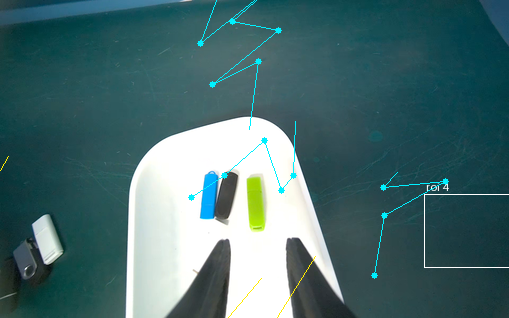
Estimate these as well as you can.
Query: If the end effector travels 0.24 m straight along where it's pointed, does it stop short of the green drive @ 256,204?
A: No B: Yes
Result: A
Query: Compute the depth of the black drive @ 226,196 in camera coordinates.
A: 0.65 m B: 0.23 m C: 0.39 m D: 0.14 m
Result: B
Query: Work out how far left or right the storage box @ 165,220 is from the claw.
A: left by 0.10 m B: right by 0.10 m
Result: A
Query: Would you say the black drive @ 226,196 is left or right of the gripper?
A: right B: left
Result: B
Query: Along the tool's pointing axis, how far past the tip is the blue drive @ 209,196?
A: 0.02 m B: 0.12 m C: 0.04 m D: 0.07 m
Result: B
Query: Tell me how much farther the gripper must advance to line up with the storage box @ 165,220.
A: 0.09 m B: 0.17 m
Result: A
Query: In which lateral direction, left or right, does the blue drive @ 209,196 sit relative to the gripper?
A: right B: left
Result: B
